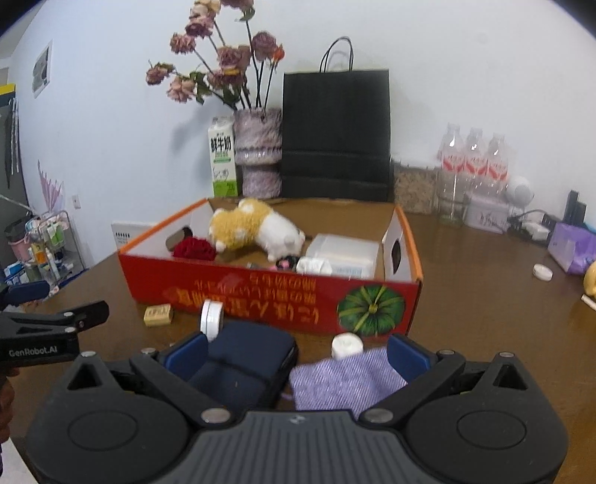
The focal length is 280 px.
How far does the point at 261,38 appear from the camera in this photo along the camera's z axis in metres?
0.443

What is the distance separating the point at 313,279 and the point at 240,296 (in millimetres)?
76

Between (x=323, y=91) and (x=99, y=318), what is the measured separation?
60.7cm

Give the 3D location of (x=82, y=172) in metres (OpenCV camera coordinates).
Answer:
(-1.167, -0.519, 1.092)

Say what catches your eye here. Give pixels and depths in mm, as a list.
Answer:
- purple cloth [346, 380]: 208 mm
- block [159, 315]: 280 mm
- cap [211, 317]: 239 mm
- roll [347, 346]: 239 mm
- pouch [246, 357]: 196 mm

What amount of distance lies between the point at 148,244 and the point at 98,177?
115.8 centimetres

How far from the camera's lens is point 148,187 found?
977 millimetres

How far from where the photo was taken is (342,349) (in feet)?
0.777

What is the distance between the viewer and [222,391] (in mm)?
162

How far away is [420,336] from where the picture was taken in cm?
25.7

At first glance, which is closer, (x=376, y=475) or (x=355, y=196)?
(x=376, y=475)

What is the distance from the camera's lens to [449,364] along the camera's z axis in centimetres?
7.7

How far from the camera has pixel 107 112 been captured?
0.866 metres

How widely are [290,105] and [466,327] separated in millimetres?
585

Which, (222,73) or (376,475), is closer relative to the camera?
(376,475)

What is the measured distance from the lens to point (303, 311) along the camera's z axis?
0.253 meters

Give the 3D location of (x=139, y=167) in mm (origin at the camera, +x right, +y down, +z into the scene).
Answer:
(-655, -416, 949)

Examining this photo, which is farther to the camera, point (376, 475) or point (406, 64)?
point (406, 64)
